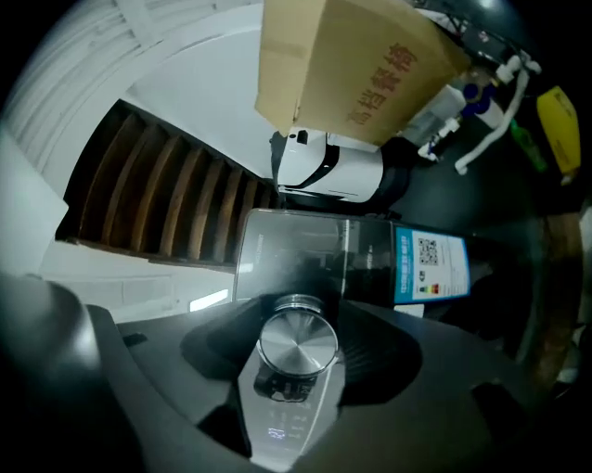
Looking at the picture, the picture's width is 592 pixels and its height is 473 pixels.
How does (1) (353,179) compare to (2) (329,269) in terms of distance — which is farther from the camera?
(1) (353,179)

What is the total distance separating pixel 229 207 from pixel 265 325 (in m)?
1.67

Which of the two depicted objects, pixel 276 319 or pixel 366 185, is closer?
pixel 276 319

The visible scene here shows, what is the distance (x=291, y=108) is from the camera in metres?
0.38

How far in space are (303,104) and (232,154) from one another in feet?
4.82

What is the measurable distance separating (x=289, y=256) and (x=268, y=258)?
18 mm

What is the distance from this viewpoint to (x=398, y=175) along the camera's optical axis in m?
0.78

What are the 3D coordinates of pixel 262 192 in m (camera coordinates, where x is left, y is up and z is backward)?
(0.516, 0.672, -2.046)

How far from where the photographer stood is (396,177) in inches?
31.14

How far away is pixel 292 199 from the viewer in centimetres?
131.7

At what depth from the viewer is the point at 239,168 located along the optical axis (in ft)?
5.16

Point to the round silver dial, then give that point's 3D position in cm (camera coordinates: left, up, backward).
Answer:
(298,343), at (-0.1, -7.2, -8.1)

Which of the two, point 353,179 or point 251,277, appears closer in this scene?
point 251,277

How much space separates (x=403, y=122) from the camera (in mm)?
370

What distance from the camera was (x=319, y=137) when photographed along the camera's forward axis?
86.8 cm

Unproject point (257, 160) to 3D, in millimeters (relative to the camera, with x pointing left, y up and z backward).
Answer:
(484, 948, -1595)

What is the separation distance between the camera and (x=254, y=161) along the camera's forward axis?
1.61 meters

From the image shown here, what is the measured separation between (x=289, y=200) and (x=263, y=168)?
80.0 cm
